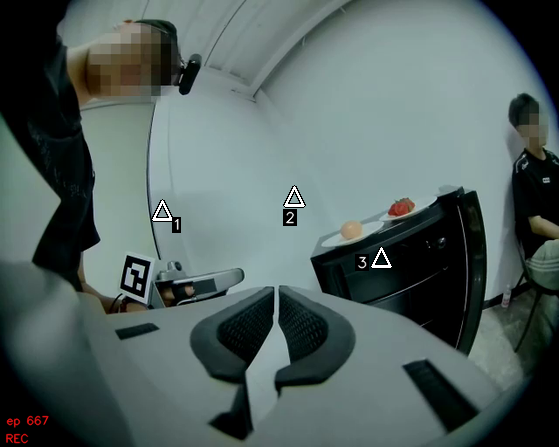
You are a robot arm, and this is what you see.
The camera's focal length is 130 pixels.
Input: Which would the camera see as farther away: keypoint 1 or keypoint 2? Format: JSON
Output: {"estimate": "keypoint 2"}
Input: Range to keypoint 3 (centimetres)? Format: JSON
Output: {"estimate_cm": 44.9}
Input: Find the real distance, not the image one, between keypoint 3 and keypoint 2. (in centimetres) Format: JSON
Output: {"estimate_cm": 70.3}
